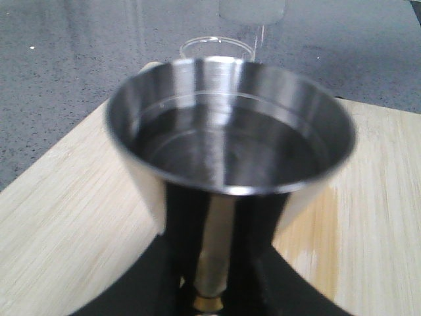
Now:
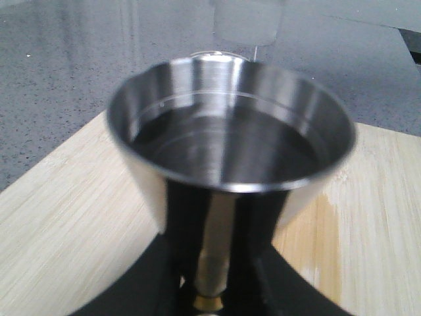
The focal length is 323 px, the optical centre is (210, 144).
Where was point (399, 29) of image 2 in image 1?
[410, 1]
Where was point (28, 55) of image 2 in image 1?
[32, 47]
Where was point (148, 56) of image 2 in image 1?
[150, 42]
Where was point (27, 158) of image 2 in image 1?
[33, 150]
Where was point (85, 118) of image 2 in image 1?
[89, 109]
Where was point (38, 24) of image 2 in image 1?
[40, 14]
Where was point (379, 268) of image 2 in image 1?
[377, 249]
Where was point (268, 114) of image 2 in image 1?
moved
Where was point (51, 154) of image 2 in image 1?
[55, 146]
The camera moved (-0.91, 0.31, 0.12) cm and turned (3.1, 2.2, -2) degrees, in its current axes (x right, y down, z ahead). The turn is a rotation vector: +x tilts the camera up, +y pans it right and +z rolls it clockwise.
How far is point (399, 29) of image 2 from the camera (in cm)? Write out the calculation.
In image 1: (410, 1)
Lens distortion: small
Without the rotation = (410, 1) rotated by (-3.1, -2.2, 2) degrees = (394, 31)
Disparity in x = 394 - 399 = -5 px, too small to triangulate
Estimated depth ≈ 66.2 cm
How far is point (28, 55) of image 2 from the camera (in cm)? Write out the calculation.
In image 1: (32, 47)
Lens distortion: small
Without the rotation = (32, 47) rotated by (-3.1, -2.2, 2) degrees = (22, 57)
Disparity in x = 22 - 28 = -6 px, too small to triangulate
Estimated depth ≈ 38.2 cm
